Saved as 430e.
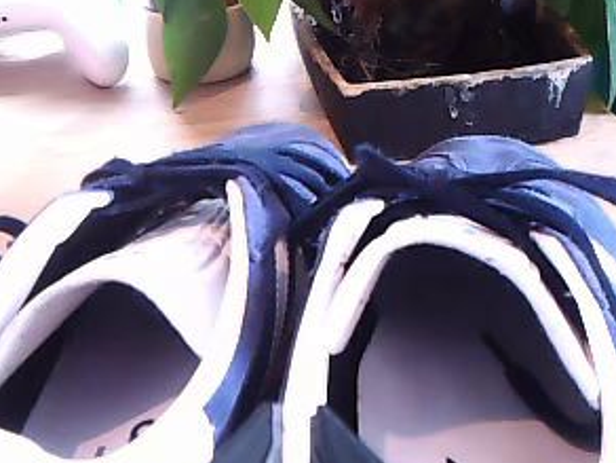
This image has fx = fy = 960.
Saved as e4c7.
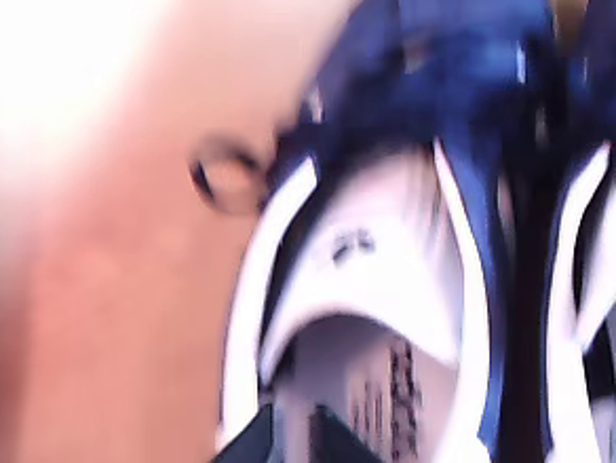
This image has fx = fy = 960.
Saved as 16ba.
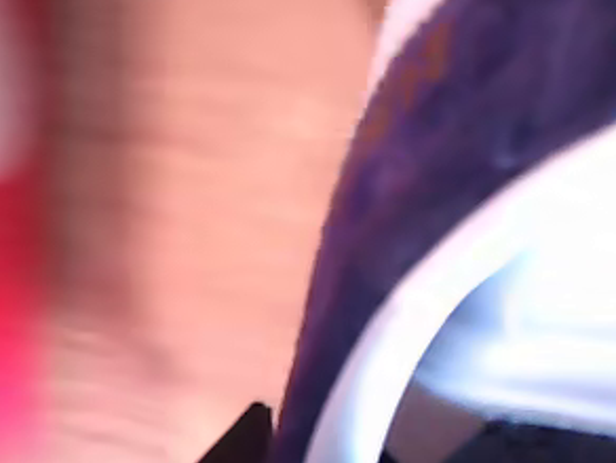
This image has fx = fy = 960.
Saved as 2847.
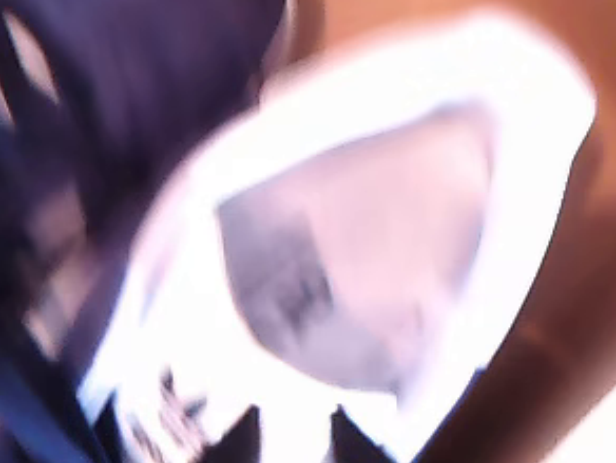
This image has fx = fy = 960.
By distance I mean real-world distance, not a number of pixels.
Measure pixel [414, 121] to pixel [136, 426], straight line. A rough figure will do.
0.09 m

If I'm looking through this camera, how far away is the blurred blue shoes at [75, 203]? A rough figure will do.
0.23 m

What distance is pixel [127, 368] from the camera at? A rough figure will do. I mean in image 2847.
0.20 m

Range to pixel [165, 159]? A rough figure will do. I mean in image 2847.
0.24 m

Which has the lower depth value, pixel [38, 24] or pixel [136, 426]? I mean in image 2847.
pixel [136, 426]

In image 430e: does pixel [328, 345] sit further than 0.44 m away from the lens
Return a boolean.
false

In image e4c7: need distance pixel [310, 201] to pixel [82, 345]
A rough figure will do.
0.14 m

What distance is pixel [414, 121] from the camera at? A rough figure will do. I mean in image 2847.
0.22 m

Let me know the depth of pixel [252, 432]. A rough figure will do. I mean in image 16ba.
0.12 m

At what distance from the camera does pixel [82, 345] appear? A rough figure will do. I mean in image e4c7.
0.38 m

